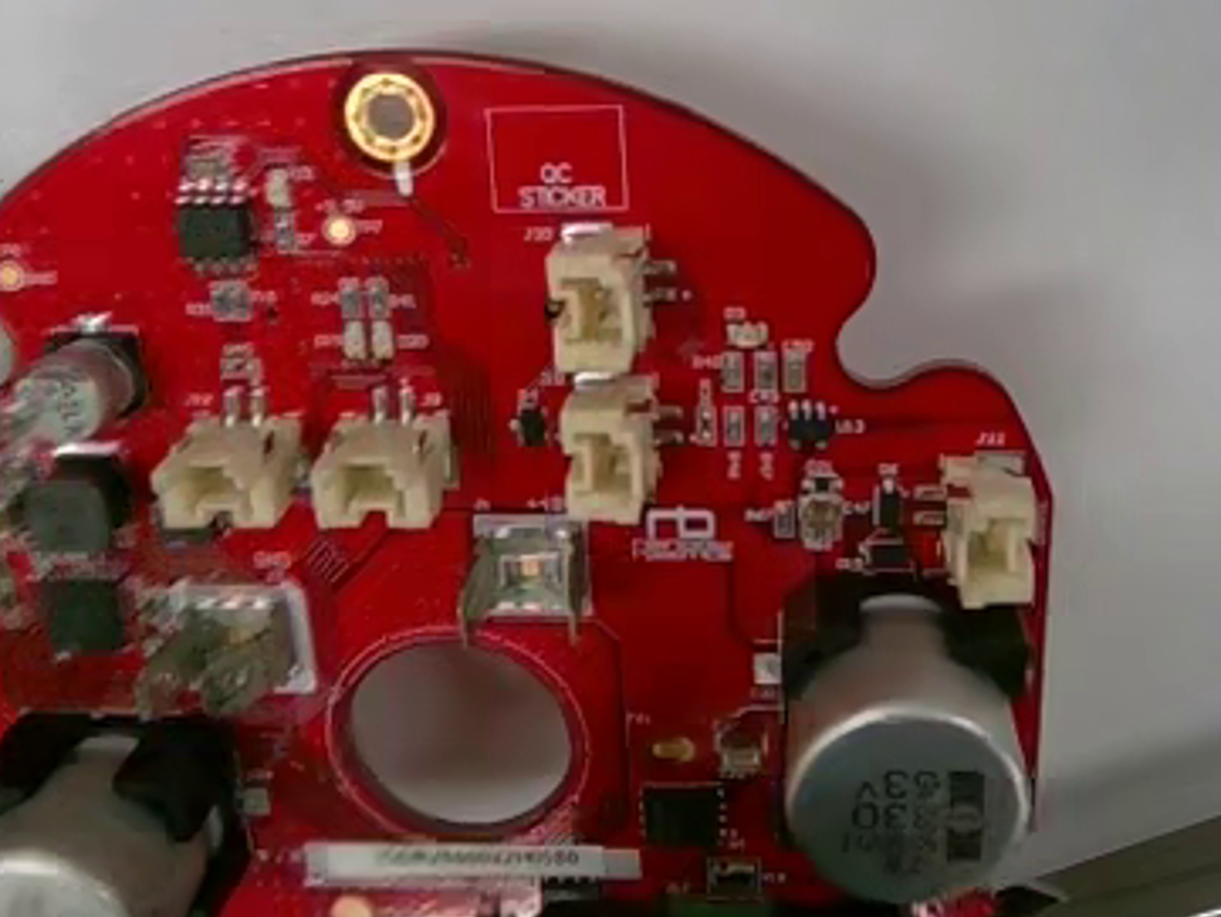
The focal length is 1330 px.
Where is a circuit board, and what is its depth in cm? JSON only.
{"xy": [600, 400], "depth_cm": 9.2}
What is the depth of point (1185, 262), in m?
0.116
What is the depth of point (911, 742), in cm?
8.6
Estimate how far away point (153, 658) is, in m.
0.100
